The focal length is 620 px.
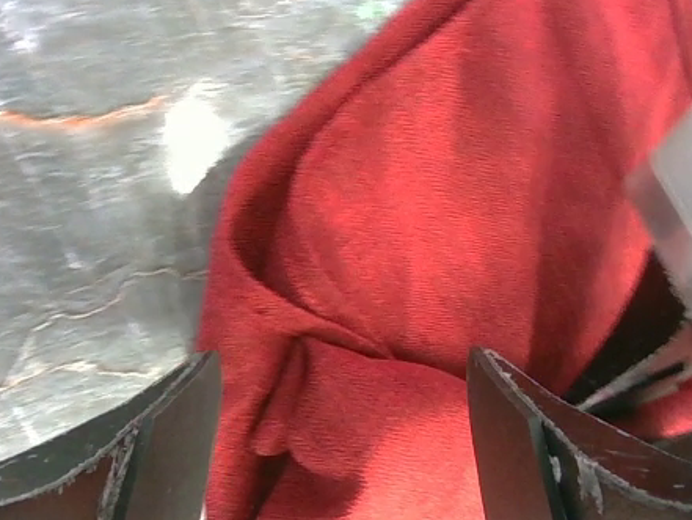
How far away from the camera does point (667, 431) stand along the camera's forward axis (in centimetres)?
22.2

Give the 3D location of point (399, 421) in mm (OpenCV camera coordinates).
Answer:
(15, 44, 166)

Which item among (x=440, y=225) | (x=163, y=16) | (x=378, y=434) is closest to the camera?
(x=163, y=16)

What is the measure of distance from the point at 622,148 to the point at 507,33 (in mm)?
66

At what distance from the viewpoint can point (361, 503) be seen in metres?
0.162

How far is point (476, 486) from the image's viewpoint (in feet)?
0.587

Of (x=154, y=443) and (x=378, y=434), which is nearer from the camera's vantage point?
(x=154, y=443)

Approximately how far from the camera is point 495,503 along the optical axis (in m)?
0.119

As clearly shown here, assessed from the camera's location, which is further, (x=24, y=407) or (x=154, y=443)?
(x=24, y=407)

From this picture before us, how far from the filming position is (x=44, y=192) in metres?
0.133

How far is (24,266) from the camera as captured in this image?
0.135 metres

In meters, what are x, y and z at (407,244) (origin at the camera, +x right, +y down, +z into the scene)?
(0.019, -0.005, 0.188)

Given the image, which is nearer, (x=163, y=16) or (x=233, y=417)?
(x=163, y=16)

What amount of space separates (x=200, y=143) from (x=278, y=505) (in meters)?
0.097

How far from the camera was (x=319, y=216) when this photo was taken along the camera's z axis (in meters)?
0.167

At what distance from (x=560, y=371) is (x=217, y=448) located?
5.28 inches

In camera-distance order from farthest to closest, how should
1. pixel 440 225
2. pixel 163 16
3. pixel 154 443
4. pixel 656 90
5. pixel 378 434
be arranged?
pixel 656 90, pixel 440 225, pixel 378 434, pixel 163 16, pixel 154 443

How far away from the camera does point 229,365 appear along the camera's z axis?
6.38 inches

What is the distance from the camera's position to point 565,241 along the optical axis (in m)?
0.222

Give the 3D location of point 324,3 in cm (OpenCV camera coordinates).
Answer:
(-0.5, -6.4, 15.6)

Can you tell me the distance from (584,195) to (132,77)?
157 millimetres

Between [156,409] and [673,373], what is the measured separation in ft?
0.586

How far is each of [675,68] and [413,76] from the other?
12.3 cm
